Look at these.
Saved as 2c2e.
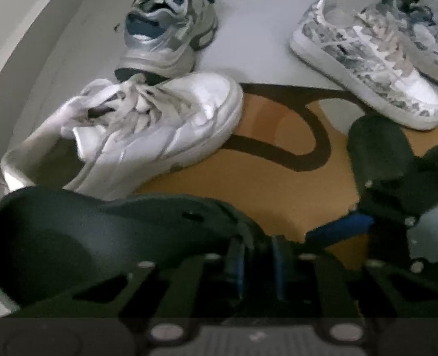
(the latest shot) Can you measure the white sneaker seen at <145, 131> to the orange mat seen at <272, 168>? The distance is about 162 mm.
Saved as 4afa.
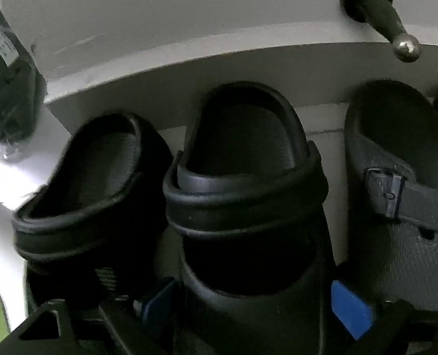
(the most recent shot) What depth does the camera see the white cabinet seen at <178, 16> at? Roughly 195 mm from the viewpoint.
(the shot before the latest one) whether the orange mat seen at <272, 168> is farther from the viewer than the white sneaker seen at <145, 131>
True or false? True
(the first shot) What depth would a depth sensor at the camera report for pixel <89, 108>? Close to 254 mm.
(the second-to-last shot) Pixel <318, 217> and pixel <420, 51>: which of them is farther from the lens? It's pixel <420, 51>.
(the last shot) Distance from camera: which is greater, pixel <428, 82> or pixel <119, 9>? Probably pixel <428, 82>.
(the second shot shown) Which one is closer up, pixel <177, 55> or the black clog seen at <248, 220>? It's the black clog seen at <248, 220>.
